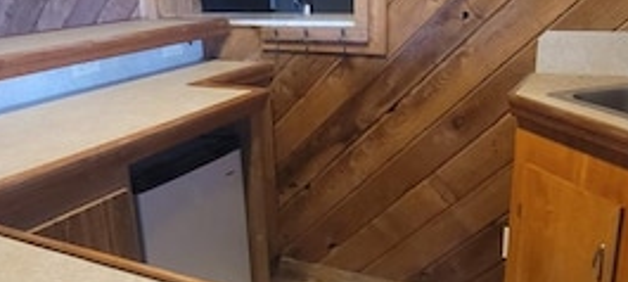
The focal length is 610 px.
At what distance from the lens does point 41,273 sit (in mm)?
857

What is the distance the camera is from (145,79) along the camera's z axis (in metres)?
2.21

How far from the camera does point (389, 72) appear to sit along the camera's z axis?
7.64ft

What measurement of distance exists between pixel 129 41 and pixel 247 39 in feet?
1.94

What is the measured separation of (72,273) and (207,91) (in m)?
1.16

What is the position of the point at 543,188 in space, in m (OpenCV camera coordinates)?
(0.63, 0.13, 1.71)

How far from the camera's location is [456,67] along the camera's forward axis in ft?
7.24

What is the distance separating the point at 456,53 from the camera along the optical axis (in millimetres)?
2199

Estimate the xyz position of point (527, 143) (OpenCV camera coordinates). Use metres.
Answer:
(0.60, 0.01, 1.76)

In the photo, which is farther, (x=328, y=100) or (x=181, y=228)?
(x=328, y=100)

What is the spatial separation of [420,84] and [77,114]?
47.6 inches

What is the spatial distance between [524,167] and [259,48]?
3.99 ft

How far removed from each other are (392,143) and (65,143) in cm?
131

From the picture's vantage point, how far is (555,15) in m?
2.03

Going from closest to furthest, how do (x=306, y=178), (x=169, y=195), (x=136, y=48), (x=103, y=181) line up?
(x=103, y=181) → (x=169, y=195) → (x=136, y=48) → (x=306, y=178)

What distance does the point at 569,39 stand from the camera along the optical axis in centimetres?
203

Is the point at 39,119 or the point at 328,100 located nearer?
the point at 39,119

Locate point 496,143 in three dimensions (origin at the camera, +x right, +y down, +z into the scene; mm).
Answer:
(641, 13, 2200)

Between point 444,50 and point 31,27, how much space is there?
2042 millimetres

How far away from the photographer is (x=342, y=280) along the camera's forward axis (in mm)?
2652

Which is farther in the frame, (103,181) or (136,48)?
(136,48)

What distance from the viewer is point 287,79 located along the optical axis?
99.4 inches

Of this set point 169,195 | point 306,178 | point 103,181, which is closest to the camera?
point 103,181
